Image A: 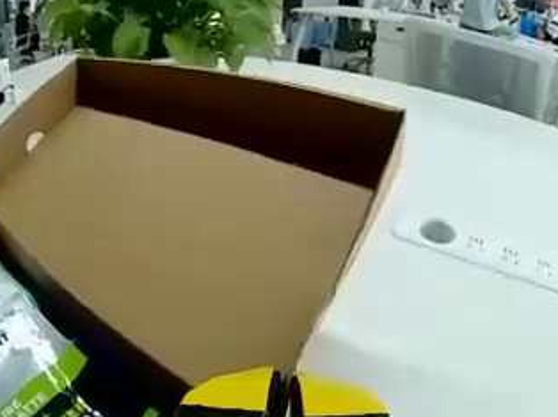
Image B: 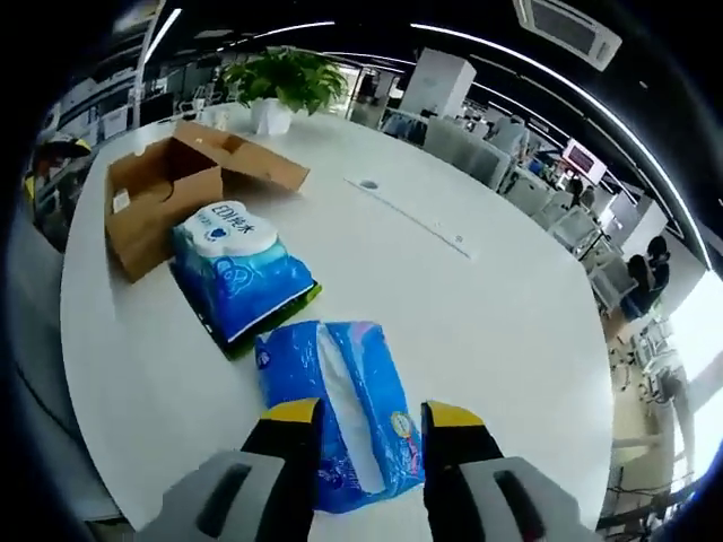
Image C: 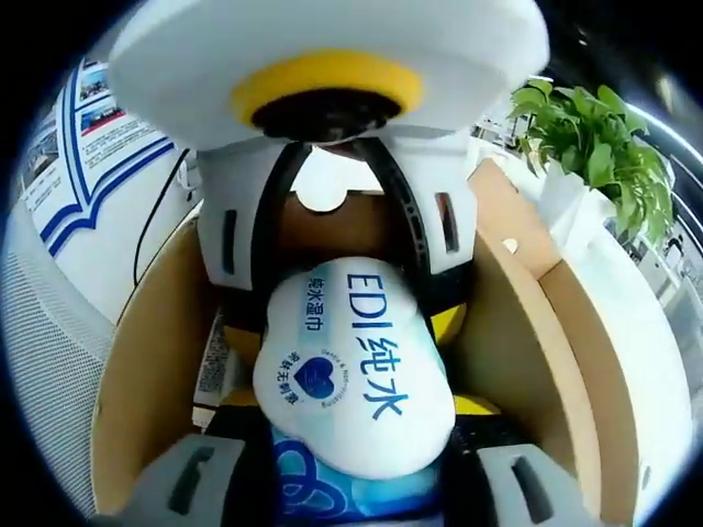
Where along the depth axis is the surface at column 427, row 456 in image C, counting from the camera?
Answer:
approximately 5.7 cm
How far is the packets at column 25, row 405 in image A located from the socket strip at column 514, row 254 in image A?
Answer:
approximately 43.4 cm
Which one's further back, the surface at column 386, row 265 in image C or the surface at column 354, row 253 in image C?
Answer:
the surface at column 354, row 253 in image C
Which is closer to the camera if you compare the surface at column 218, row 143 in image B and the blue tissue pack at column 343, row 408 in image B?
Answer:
the blue tissue pack at column 343, row 408 in image B
